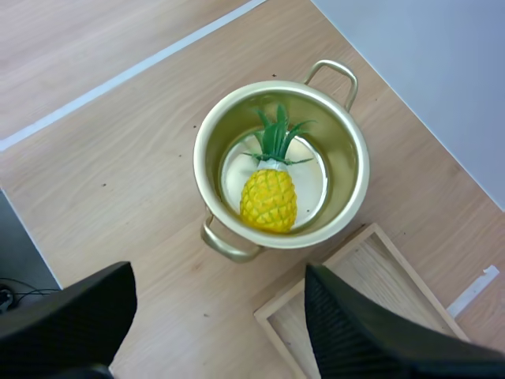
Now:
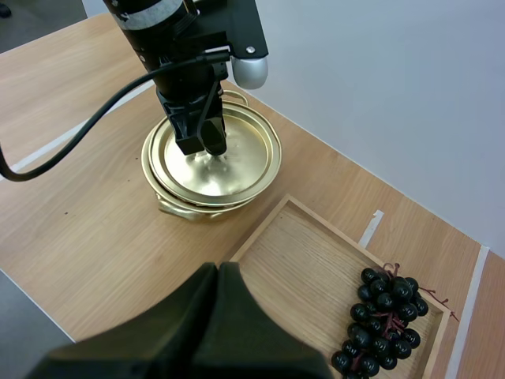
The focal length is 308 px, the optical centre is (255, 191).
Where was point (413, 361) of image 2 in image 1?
out of view
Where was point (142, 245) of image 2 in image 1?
[181, 245]
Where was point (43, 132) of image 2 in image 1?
[94, 70]
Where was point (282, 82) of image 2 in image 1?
[416, 52]
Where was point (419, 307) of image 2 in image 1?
out of view
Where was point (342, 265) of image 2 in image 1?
hidden
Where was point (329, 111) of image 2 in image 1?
[474, 114]
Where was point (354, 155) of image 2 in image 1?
[485, 179]
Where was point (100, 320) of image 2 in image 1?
hidden
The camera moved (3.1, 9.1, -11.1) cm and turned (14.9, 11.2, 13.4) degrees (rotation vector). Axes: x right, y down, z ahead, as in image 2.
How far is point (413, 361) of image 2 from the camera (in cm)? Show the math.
In image 1: out of view, so can't triangulate
Depth by eye ~ 36.4 cm
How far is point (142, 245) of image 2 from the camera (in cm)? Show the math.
In image 1: (181, 245)
Lens distortion: small
With the camera's turn undone = (181, 245) rotated by (-14.9, -11.2, -13.4) degrees = (131, 367)
Shift in y = 367 - 245 = 122 px
Pixels from centre = 367 - 191 = 176 px
Depth = (focal length * move down - pixels from centre * move ahead) / shift = (308 * 9.1 - 176 * (-11.1)) / 122 = (2802.8 - (-1953.6)) / 122 = 4756.4 / 122 = 39.0 cm
